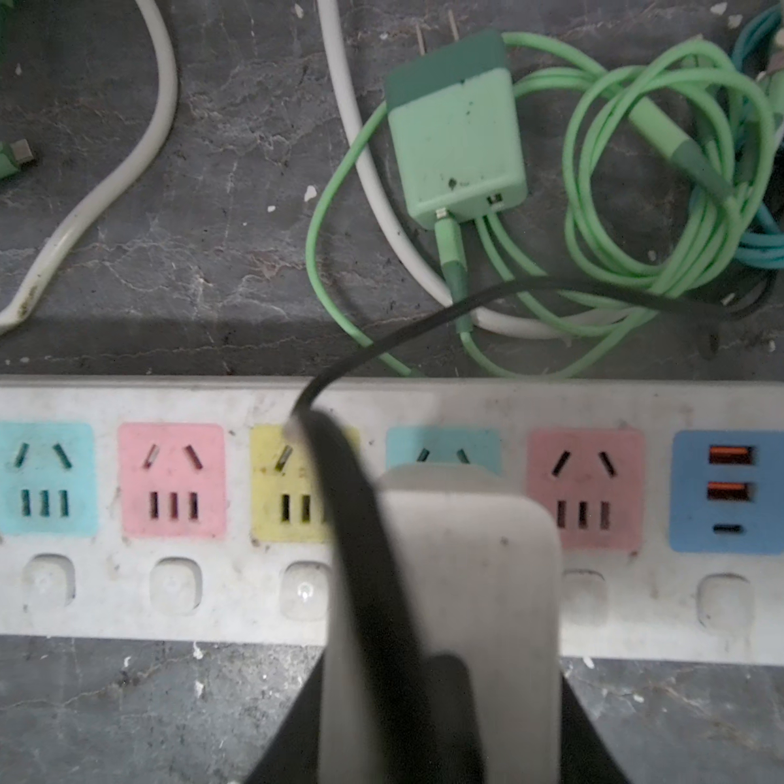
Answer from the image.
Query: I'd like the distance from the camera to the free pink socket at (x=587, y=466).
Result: 12.8 cm, roughly.
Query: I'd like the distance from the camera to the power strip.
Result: 13.7 cm, roughly.
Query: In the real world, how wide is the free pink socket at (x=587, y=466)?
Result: It measures about 3.4 cm.
